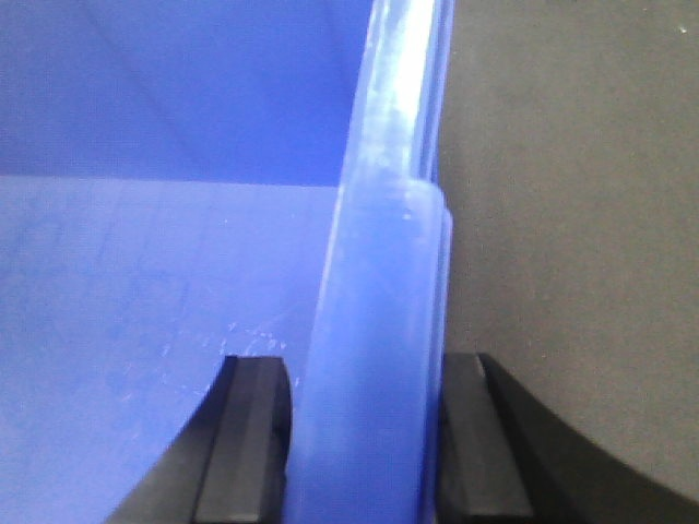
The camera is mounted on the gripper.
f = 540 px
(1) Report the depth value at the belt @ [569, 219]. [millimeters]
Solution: ~527 millimetres.
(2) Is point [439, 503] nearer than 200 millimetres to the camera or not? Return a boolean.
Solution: True
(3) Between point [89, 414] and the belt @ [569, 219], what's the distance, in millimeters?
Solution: ~444 millimetres.
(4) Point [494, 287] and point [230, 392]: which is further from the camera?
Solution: Point [494, 287].
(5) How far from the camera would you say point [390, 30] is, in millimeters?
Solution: ~121 millimetres.
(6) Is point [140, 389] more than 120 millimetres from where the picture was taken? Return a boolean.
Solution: True
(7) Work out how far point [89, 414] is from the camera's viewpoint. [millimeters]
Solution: ~258 millimetres.
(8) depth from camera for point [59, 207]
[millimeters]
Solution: ~332 millimetres.
